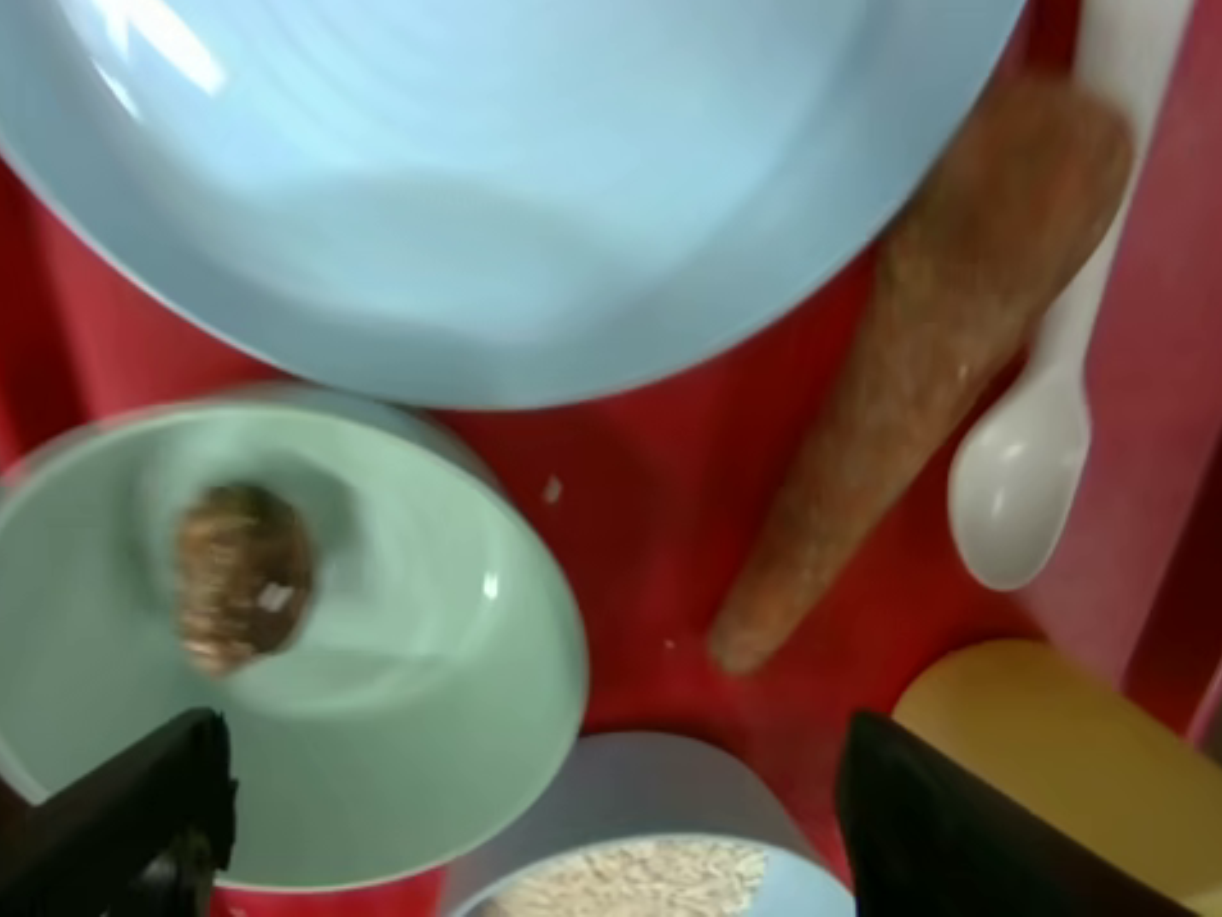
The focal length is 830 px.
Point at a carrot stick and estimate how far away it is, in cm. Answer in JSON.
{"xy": [923, 354], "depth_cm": 15.6}
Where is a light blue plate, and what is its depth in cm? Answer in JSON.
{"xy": [488, 172], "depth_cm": 16.3}
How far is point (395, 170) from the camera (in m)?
0.161
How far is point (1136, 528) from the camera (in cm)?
21.8
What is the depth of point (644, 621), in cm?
21.7
